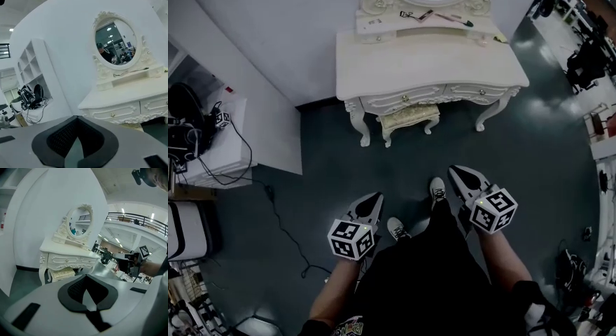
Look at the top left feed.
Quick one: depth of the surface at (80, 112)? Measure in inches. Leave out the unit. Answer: 45.5
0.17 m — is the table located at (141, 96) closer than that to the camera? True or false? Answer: false
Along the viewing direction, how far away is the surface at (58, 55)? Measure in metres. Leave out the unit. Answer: 1.002
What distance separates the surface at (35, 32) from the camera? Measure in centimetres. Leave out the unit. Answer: 105.2
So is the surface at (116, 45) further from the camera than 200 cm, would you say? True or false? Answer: false
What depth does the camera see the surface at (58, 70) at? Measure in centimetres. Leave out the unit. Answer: 108.2
